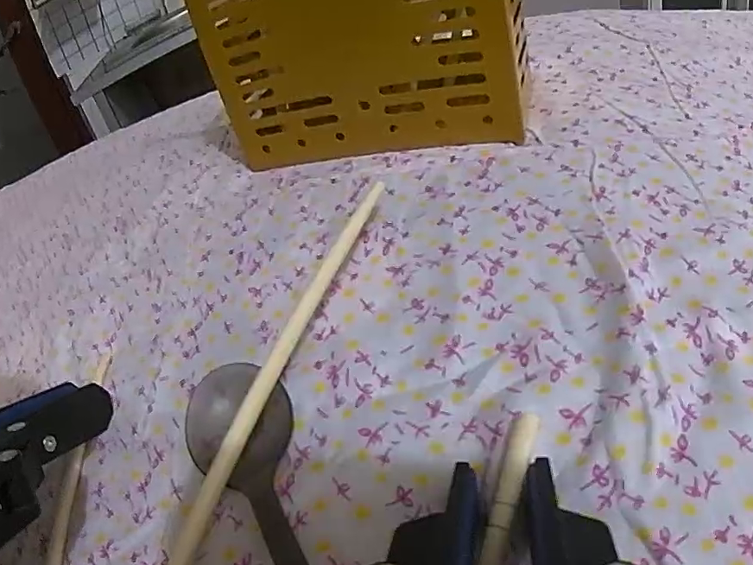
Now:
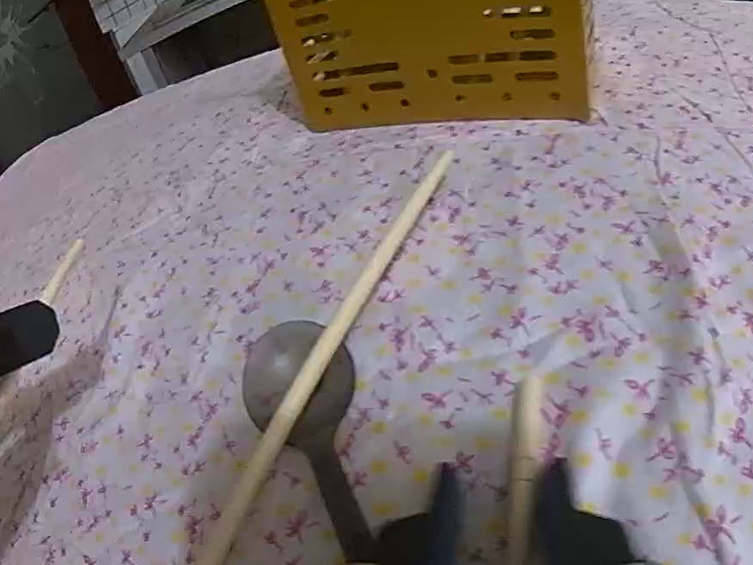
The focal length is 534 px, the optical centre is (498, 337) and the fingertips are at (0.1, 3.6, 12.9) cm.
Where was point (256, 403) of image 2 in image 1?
[199, 447]
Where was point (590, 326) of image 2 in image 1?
[524, 351]
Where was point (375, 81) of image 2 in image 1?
[309, 116]
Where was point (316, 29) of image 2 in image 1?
[250, 67]
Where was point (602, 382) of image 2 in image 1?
[537, 409]
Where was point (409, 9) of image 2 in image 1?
[339, 41]
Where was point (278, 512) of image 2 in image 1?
[225, 555]
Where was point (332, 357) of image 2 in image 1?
[269, 398]
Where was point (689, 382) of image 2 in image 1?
[626, 403]
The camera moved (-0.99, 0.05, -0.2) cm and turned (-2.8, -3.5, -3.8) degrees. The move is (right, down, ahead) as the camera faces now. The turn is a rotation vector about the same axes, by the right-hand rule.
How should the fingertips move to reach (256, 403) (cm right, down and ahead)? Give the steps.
In image 1: (199, 447)
Lens distortion: too large to triangulate
Depth ≈ 14.5 cm
Right of the camera ≈ -7.1 cm
Down from the camera ≈ 1.9 cm
Offset = (right, down, depth) - fingertips = (-7.1, 1.9, 14.5) - (0.1, 3.6, 12.9) = (-7.2, -1.7, 1.6) cm
Would the fingertips close on that exact spot? no
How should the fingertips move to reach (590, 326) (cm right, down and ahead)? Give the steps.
In image 1: (524, 351)
Lens distortion: small
With the camera's turn undone = (524, 351) rotated by (2.8, 3.5, 3.8) degrees = (557, 328)
Disparity in x = 557 - 590 = -33 px
Pixels from centre = 557 - 498 = 59 px
Depth = (focal length * move right - pixels from centre * move ahead) / disparity = (534 * (-0.99) - 59 * (-0.2)) / (-33) = (-528.66 - (-11.8)) / (-33) = -516.86 / (-33) = 15.7 cm
Right of the camera = (x - centre x) * depth / focal length = (590 - 498) * 15.7 / 534 = 2.7 cm
Down from the camera = (y - centre y) * depth / focal length = (326 - 337) * 15.7 / 534 = -0.3 cm
Offset = (right, down, depth) - fingertips = (2.7, -0.3, 15.7) - (0.1, 3.6, 12.9) = (2.6, -3.9, 2.8) cm
Would the fingertips close on that exact spot? no
